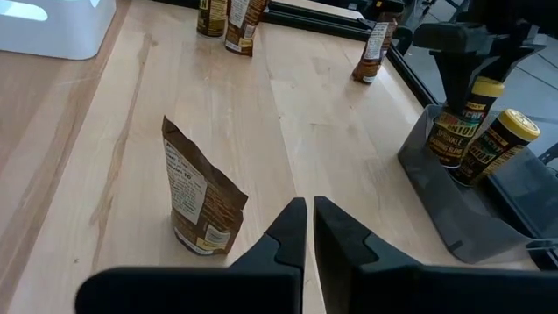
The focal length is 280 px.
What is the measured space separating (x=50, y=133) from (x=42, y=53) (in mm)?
140

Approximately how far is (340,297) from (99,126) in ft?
1.092

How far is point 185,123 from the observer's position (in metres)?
0.353

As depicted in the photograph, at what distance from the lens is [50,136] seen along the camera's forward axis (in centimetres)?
29.1

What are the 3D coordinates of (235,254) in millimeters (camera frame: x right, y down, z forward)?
(-41, 90, 262)

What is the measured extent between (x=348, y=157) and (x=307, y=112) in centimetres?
9.5

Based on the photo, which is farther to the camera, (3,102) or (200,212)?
(3,102)

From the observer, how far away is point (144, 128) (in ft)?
1.080

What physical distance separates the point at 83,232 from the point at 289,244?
24.4 cm

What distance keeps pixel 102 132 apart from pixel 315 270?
270 millimetres

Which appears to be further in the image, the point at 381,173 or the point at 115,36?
the point at 115,36

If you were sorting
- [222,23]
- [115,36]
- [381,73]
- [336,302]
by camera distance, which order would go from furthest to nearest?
1. [381,73]
2. [222,23]
3. [115,36]
4. [336,302]

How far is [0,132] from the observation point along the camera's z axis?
27.9 centimetres

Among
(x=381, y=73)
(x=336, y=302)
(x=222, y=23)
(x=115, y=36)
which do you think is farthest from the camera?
(x=381, y=73)

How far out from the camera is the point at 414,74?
1.921ft

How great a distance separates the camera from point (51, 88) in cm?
33.2

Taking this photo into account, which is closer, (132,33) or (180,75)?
(180,75)

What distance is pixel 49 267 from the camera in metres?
0.216

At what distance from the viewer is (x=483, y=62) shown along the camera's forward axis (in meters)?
0.278

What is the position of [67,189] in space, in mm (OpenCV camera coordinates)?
(-196, 30, 259)

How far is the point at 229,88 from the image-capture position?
42.1cm

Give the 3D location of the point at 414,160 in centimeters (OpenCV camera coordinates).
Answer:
(18.0, 0.4, 37.5)

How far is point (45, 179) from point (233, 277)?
0.308 meters
